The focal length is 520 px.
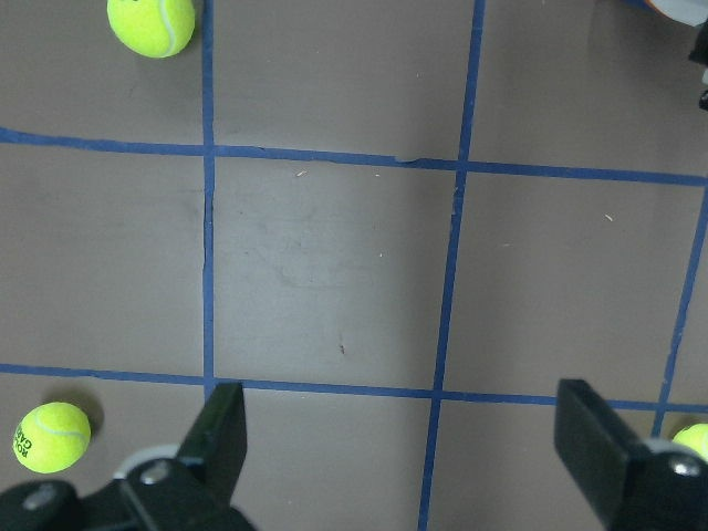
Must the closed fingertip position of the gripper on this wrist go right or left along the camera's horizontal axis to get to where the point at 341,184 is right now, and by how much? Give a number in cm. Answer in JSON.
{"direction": "left", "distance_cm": 3.2}

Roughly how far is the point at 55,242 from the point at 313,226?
25.4cm

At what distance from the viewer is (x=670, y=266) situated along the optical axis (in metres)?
0.512

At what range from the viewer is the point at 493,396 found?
21.45 inches

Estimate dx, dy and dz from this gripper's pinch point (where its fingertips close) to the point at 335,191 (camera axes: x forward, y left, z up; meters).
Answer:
(0.337, 0.037, 0.107)

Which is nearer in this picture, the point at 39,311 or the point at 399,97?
the point at 399,97

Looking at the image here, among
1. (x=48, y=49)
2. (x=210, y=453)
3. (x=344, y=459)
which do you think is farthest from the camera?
(x=344, y=459)

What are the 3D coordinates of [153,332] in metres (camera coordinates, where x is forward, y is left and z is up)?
(0.529, 0.214, -0.071)

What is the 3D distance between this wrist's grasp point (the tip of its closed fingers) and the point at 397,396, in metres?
0.400

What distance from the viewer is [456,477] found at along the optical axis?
567 millimetres

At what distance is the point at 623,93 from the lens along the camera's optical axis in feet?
1.557

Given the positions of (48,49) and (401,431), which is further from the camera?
(401,431)

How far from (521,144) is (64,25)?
42.9cm

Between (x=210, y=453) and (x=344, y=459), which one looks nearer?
(x=210, y=453)

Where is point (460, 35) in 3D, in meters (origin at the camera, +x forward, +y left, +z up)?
(0.463, -0.088, 0.204)

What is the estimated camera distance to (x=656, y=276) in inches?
20.26

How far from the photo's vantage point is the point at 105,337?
53.0 cm

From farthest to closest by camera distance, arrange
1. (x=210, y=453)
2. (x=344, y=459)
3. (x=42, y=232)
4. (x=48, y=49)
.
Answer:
(x=344, y=459) > (x=42, y=232) > (x=48, y=49) > (x=210, y=453)

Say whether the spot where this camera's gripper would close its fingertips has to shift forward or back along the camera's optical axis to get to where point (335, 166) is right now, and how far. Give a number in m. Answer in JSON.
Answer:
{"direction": "forward", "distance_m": 0.331}

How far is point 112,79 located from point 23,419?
1.120ft

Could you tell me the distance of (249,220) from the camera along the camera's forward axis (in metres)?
0.502

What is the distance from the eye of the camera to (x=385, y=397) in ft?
1.789

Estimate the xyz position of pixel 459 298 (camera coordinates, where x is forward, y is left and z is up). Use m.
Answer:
(0.520, -0.097, -0.035)

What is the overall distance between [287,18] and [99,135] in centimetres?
20.6

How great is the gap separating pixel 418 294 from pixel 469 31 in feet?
0.817

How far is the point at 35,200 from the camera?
49.7 centimetres

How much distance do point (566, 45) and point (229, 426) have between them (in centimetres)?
46.5
